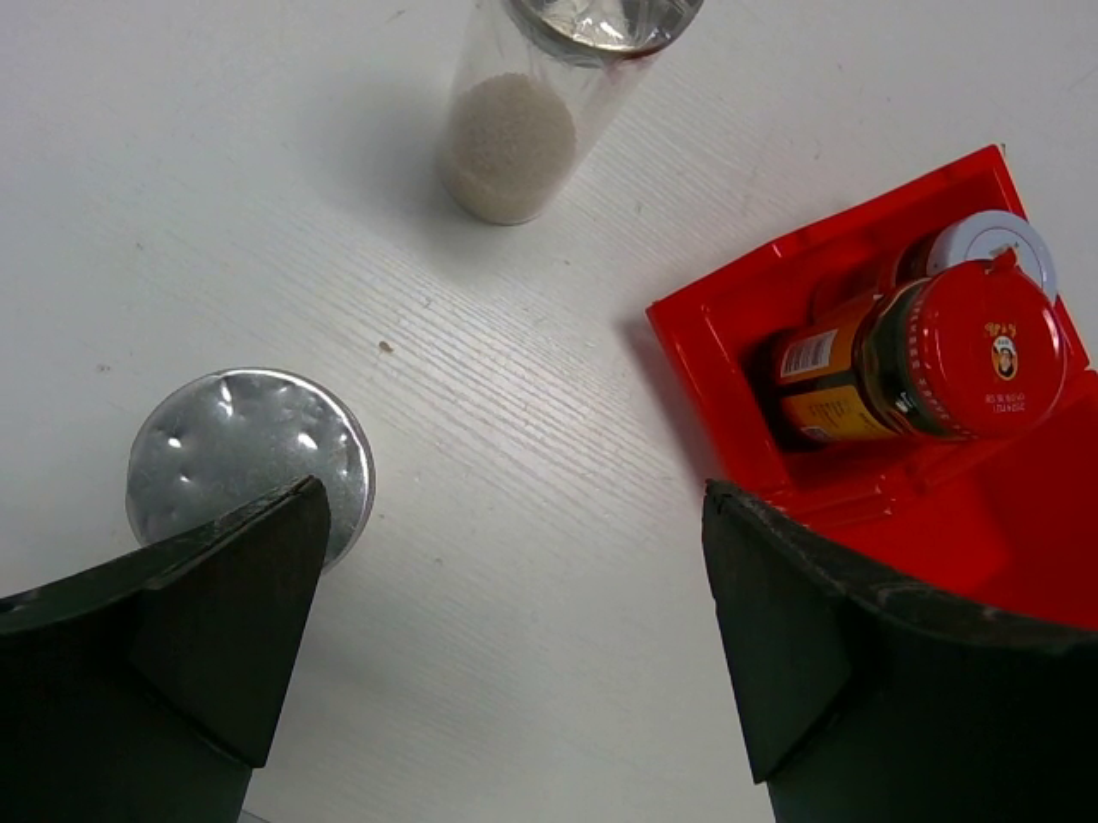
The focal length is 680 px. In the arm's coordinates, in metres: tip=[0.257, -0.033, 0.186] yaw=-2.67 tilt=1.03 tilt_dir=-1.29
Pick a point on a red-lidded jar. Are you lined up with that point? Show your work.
Red-lidded jar: at (954, 355)
Going straight down, the gripper lands at: (416, 495)
Error right in the picture ≈ 0.166 m
Error up in the picture ≈ 0.048 m
Picture right, in the arm's axes = (cos(yaw), sin(yaw)) = (cos(-2.67), sin(-2.67)) = (-0.891, -0.454)
Picture up, in the arm's axes = (-sin(yaw), cos(yaw)) = (0.454, -0.891)
Move = error right · picture right + error up · picture up = 0.166 · (-0.891, -0.454) + 0.048 · (0.454, -0.891) = (-0.126, -0.118) m
Target = tip + move = (0.257, -0.033) + (-0.126, -0.118) = (0.131, -0.151) m
Distance to move = √((-0.126)² + (-0.118)²) = 0.173 m
Lined up (within 0.02 m)? 0.173 ≥ 0.02, so no
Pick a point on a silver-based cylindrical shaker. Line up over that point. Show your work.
Silver-based cylindrical shaker: at (551, 67)
Going straight down, the gripper lands at: (416, 495)
Error right in the picture ≈ 0.021 m
Error up in the picture ≈ 0.130 m
Picture right, in the arm's axes = (cos(yaw), sin(yaw)) = (cos(-2.67), sin(-2.67)) = (-0.891, -0.454)
Picture up, in the arm's axes = (-sin(yaw), cos(yaw)) = (0.454, -0.891)
Move = error right · picture right + error up · picture up = 0.021 · (-0.891, -0.454) + 0.130 · (0.454, -0.891) = (0.040, -0.125) m
Target = tip + move = (0.257, -0.033) + (0.040, -0.125) = (0.297, -0.158) m
Distance to move = √(0.040² + (-0.125)²) = 0.131 m
Lined up before the move (within 0.02 m)? 0.131 ≥ 0.02, so no
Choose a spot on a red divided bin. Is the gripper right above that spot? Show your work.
Red divided bin: at (982, 518)
Going straight down, the gripper lands at: (416, 495)
Error right in the picture ≈ 0.326 m
Error up in the picture ≈ -0.014 m
Picture right, in the arm's axes = (cos(yaw), sin(yaw)) = (cos(-2.67), sin(-2.67)) = (-0.891, -0.454)
Picture up, in the arm's axes = (-sin(yaw), cos(yaw)) = (0.454, -0.891)
Move = error right · picture right + error up · picture up = 0.326 · (-0.891, -0.454) + (-0.014) · (0.454, -0.891) = (-0.297, -0.136) m
Target = tip + move = (0.257, -0.033) + (-0.297, -0.136) = (-0.040, -0.169) m
Distance to move = √((-0.297)² + (-0.136)²) = 0.327 m
Lined up (within 0.02 m)? 0.327 ≥ 0.02, so no
